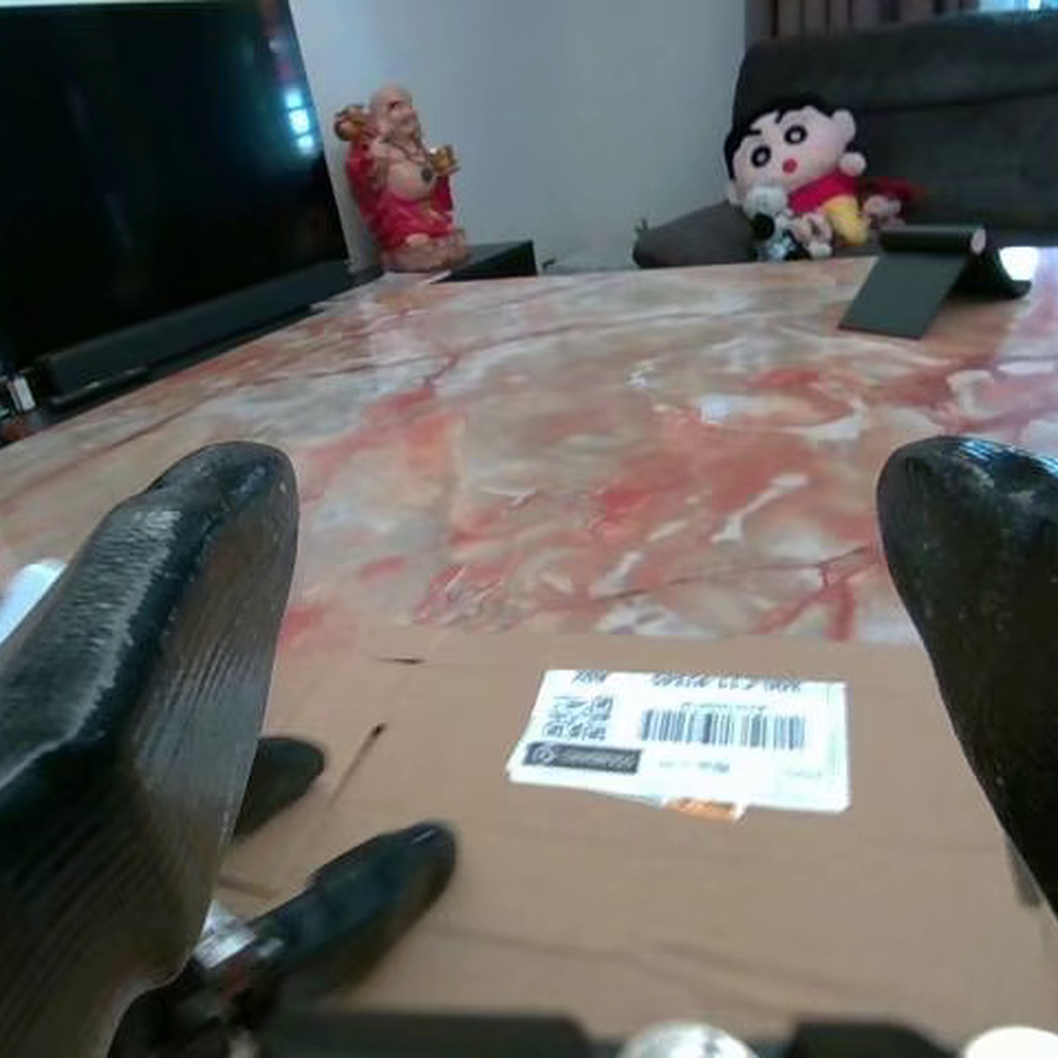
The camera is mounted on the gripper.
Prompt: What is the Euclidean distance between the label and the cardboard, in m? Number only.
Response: 0.066

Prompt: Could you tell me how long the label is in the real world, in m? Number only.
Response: 0.100

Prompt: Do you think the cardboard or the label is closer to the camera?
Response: cardboard

